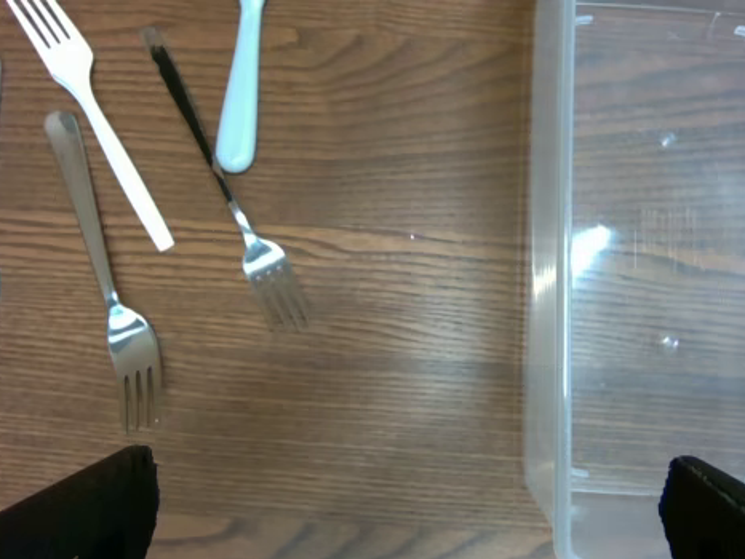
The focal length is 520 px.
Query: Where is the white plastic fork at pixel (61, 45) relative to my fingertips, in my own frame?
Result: left: 20.7 cm, up: 6.8 cm, forward: 26.4 cm
